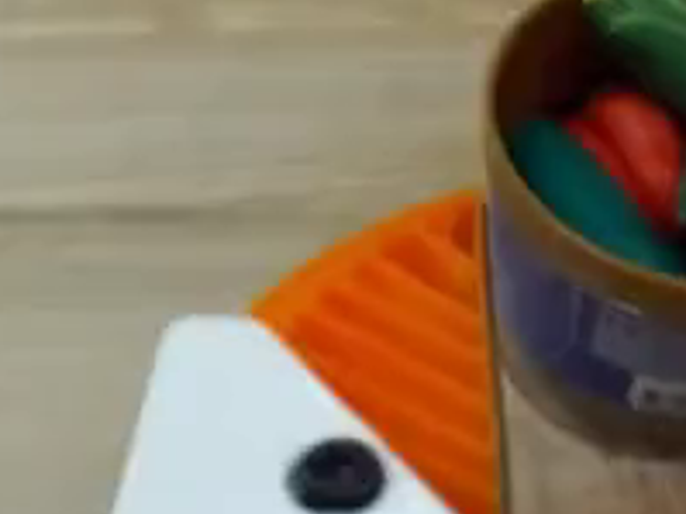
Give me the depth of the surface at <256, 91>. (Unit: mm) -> 456mm
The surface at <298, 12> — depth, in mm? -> 454mm
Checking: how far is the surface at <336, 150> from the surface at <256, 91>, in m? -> 0.036m
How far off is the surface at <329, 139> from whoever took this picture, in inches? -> 17.9in
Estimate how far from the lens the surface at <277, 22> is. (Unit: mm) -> 454mm
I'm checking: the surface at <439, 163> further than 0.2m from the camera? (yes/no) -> yes
